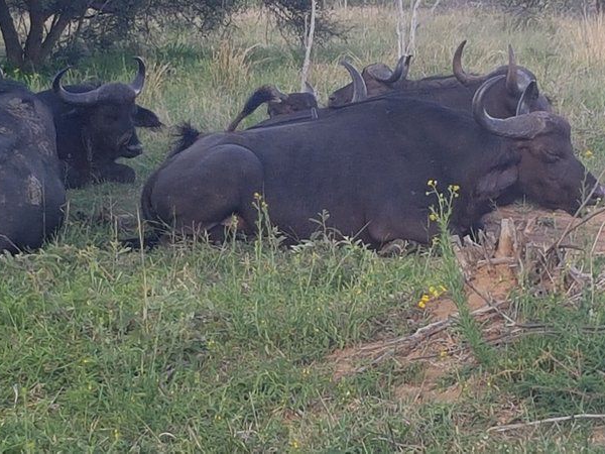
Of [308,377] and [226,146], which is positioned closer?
[308,377]

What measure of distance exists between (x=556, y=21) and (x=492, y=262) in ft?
112

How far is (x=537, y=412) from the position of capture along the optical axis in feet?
26.3

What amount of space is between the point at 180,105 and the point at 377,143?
8894 millimetres

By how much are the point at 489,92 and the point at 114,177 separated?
10.6 ft

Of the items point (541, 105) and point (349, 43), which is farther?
point (349, 43)

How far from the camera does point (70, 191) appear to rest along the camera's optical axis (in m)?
17.2

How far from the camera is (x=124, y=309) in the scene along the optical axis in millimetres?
9941

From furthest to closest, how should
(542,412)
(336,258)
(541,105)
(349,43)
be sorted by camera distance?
(349,43), (541,105), (336,258), (542,412)

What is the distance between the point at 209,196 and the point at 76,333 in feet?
12.3

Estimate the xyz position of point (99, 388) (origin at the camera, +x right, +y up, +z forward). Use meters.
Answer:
(-0.78, -0.62, 8.56)

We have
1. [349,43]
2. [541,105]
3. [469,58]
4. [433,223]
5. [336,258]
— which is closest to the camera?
[336,258]

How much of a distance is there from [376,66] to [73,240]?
710cm

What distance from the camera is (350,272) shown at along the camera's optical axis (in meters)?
11.1

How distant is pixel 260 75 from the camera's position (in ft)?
87.8

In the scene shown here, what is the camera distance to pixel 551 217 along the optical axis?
1487 centimetres

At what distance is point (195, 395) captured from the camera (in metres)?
8.37

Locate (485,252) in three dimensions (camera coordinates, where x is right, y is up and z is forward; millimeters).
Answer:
(817, -115, 9945)

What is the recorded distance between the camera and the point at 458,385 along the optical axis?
8.50 meters

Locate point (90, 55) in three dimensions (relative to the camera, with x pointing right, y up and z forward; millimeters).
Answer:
(-3006, 2421, 31453)

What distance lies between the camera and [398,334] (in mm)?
9508

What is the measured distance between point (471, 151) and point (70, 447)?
21.3 feet

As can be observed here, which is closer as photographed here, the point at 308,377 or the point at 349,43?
the point at 308,377
